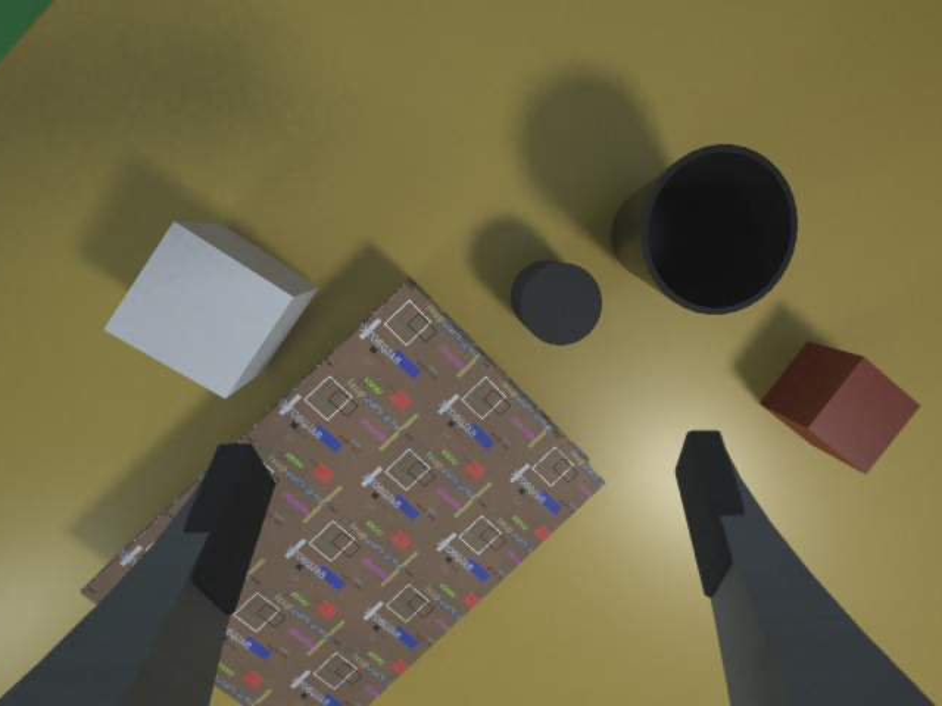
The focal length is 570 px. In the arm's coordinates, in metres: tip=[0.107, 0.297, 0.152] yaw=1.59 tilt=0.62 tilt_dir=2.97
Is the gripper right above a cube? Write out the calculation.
Cube: at (211, 306)
Spot straight below the gripper: (455, 338)
Offset right in the picture ≈ -0.100 m
Offset up in the picture ≈ 0.021 m
Picture right, in the arm's axes = (cos(yaw), sin(yaw)) = (cos(1.59), sin(1.59)) = (-0.019, 1.000)
Picture up, in the arm's axes = (-sin(yaw), cos(yaw)) = (-1.000, -0.019)
Move = offset right × picture right + offset up × picture up = -0.100 × (-0.019, 1.000) + 0.021 × (-1.000, -0.019) = (-0.019, -0.100) m
New position = tip + move = (0.107, 0.297) + (-0.019, -0.100) = (0.088, 0.197) m
Length of the move = √((-0.019)² + (-0.100)²) = 0.102 m
Lined up (within 0.02 m)? 0.102 ≥ 0.02, so no
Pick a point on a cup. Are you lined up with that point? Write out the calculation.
Cup: at (710, 230)
Spot straight below the gripper: (455, 338)
Offset right in the picture ≈ 0.135 m
Offset up in the picture ≈ 0.048 m
Picture right, in the arm's axes = (cos(yaw), sin(yaw)) = (cos(1.59), sin(1.59)) = (-0.019, 1.000)
Picture up, in the arm's axes = (-sin(yaw), cos(yaw)) = (-1.000, -0.019)
Move = offset right × picture right + offset up × picture up = 0.135 × (-0.019, 1.000) + 0.048 × (-1.000, -0.019) = (-0.051, 0.134) m
New position = tip + move = (0.107, 0.297) + (-0.051, 0.134) = (0.056, 0.431) m
Length of the move = √((-0.051)² + 0.134²) = 0.143 m
Lined up (within 0.02 m)? 0.143 ≥ 0.02, so no
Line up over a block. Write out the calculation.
Block: at (841, 405)
Spot straight below the gripper: (455, 338)
Offset right in the picture ≈ 0.198 m
Offset up in the picture ≈ -0.043 m
Picture right, in the arm's axes = (cos(yaw), sin(yaw)) = (cos(1.59), sin(1.59)) = (-0.019, 1.000)
Picture up, in the arm's axes = (-sin(yaw), cos(yaw)) = (-1.000, -0.019)
Move = offset right × picture right + offset up × picture up = 0.198 × (-0.019, 1.000) + (-0.043) × (-1.000, -0.019) = (0.039, 0.199) m
New position = tip + move = (0.107, 0.297) + (0.039, 0.199) = (0.146, 0.496) m
Length of the move = √(0.039² + 0.199²) = 0.203 m
Lined up to begin with (within 0.02 m)? 0.203 ≥ 0.02, so no
